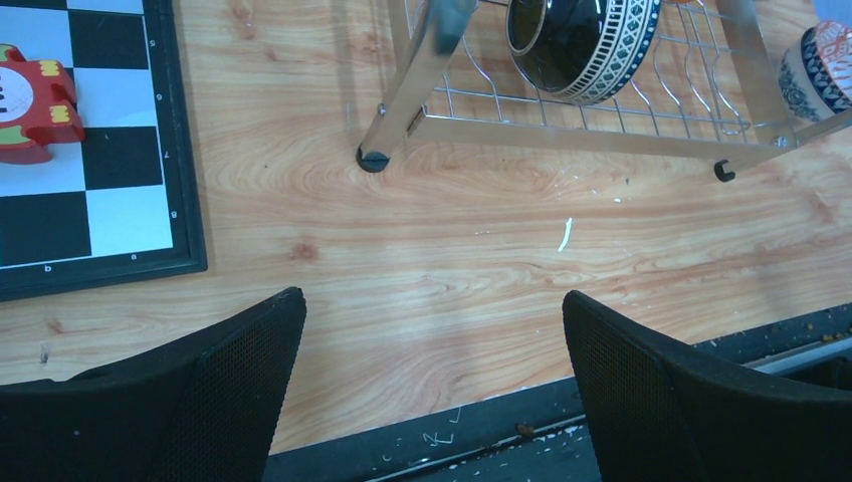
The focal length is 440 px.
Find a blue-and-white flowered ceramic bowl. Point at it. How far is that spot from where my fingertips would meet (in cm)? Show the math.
Where the fingertips would meet: at (431, 299), depth ≈ 14.9 cm
Blue-and-white flowered ceramic bowl: at (578, 39), depth ≈ 26.4 cm
Ahead = object depth - fingertip depth = 26.4 - 14.9 = 11.5 cm
Right of the fingertips ≈ 8.9 cm
Down from the fingertips ≈ -14.5 cm
Total distance = sqrt(ahead^2 + right^2 + down^2) = sqrt(11.5^2 + 8.9^2 + (-14.5)^2) = 20.5 cm
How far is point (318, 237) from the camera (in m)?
0.282
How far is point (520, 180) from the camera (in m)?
0.353
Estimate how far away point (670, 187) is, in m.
0.419
